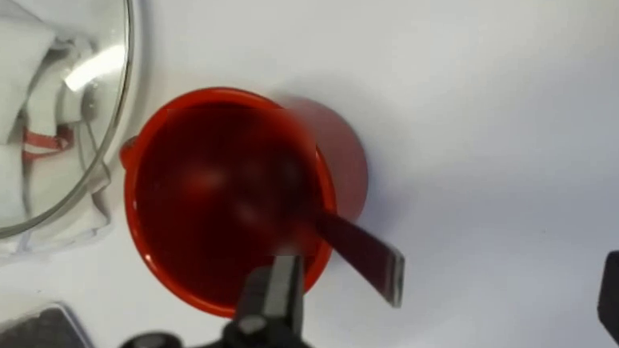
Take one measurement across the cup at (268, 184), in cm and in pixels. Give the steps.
Real span: about 11.0 cm
Opposite edges: (130, 231), (364, 153)
Span in pixels = sqrt((364 - 130)^2 + (231 - 153)^2) = 247 px
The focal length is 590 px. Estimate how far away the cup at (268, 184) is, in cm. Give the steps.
Distance from the camera = focal length * real span / span in pixels = 590 * 11.0 / 247 = 26.3 cm
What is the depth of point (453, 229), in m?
0.283
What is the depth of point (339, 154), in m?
0.251
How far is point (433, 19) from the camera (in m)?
0.267
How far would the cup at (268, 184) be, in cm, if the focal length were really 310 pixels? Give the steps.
Distance from the camera = focal length * real span / span in pixels = 310 * 11.0 / 247 = 13.8 cm
